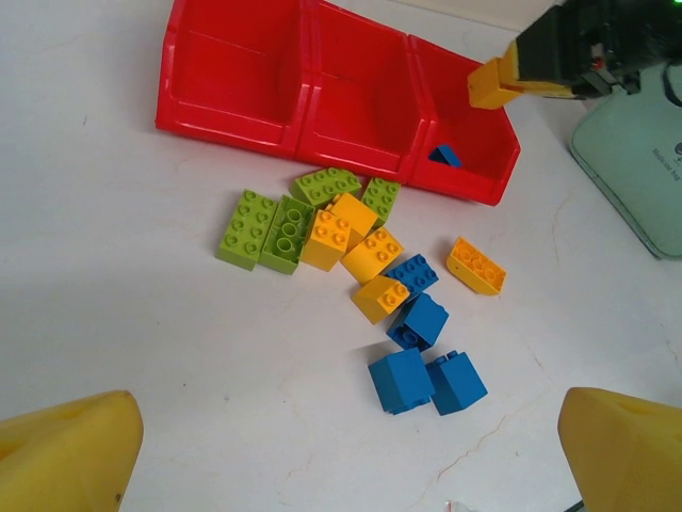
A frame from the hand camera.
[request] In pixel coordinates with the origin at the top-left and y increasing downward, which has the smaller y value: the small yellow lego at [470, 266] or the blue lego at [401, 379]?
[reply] The small yellow lego
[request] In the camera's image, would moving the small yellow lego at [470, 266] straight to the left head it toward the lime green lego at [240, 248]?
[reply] Yes
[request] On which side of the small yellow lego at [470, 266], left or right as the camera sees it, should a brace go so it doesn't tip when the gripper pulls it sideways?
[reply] Left
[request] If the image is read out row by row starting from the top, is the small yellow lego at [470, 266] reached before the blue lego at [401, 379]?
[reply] Yes
